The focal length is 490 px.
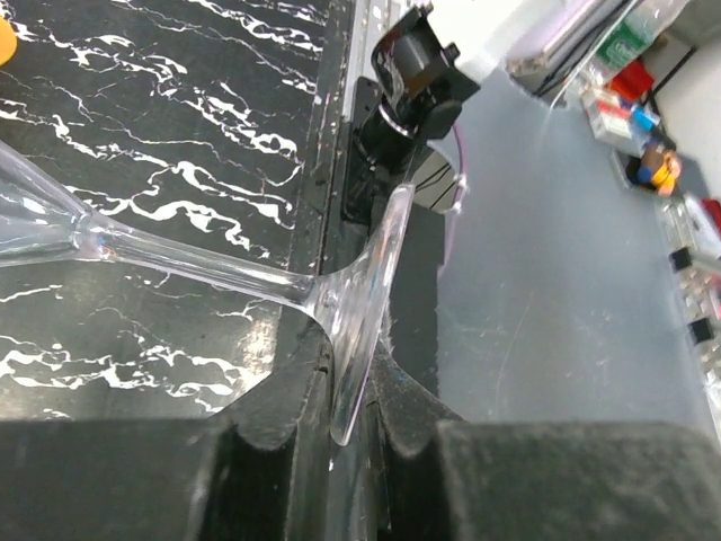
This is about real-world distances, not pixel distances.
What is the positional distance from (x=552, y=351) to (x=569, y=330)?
42 millimetres

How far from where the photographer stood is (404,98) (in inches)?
15.90

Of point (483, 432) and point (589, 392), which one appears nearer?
point (483, 432)

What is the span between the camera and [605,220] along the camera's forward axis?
660 millimetres

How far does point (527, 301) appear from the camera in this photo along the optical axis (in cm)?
52.6

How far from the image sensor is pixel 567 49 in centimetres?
68.7

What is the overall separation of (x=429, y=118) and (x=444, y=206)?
0.444 feet

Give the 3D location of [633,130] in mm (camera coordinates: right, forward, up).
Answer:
(434, 778, 223)

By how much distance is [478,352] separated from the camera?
0.465 metres

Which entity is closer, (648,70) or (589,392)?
(589,392)

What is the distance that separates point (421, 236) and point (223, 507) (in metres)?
0.473

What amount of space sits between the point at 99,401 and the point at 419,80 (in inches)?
13.03

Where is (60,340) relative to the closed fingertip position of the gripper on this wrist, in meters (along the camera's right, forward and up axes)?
(-0.193, 0.166, -0.027)

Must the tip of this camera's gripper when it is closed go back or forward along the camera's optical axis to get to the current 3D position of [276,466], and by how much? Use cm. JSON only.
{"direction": "back", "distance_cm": 10.5}

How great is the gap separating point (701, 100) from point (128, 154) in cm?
280.0

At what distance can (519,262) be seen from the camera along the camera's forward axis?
1.793 ft

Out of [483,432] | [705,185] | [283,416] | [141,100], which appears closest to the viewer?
[483,432]

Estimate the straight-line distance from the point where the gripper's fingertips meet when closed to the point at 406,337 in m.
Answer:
0.292

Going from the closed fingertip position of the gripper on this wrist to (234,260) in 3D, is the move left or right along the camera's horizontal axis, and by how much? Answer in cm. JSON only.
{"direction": "left", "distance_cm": 9.4}

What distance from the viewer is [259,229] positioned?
0.420 meters

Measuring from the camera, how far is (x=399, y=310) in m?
0.445

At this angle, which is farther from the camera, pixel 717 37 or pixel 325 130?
pixel 717 37

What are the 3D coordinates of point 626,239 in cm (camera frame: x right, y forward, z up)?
(36.1, 66.2, 4.2)

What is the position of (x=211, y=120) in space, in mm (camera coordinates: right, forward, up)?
(-138, 448, 139)

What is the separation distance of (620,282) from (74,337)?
0.594 m

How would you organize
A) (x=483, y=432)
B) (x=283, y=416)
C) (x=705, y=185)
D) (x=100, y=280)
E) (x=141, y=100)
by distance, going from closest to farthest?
(x=483, y=432) → (x=283, y=416) → (x=100, y=280) → (x=141, y=100) → (x=705, y=185)

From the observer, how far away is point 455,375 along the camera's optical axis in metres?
0.441
